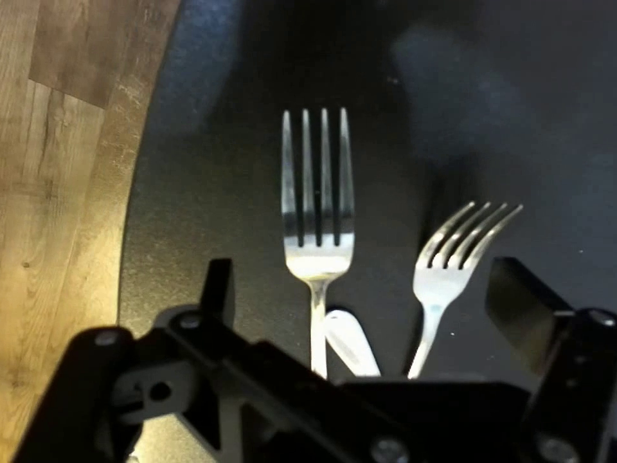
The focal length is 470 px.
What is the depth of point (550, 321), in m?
0.126
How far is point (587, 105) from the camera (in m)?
0.161
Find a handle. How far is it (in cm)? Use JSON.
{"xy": [353, 344], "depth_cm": 22.2}
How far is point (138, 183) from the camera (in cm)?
17.7
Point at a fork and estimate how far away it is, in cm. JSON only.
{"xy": [319, 259], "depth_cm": 17.7}
